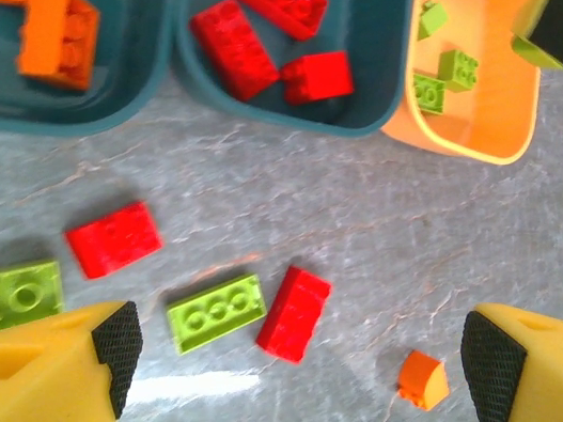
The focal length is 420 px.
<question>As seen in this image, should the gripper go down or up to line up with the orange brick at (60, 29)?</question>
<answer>up</answer>
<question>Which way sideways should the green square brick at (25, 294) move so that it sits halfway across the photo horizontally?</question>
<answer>right</answer>
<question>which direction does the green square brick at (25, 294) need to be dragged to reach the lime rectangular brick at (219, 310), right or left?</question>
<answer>right</answer>
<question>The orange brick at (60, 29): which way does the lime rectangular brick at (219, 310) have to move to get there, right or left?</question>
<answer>left</answer>
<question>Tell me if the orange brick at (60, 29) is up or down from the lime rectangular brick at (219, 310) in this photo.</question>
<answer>up</answer>
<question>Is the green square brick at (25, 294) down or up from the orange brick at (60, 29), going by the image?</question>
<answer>down</answer>
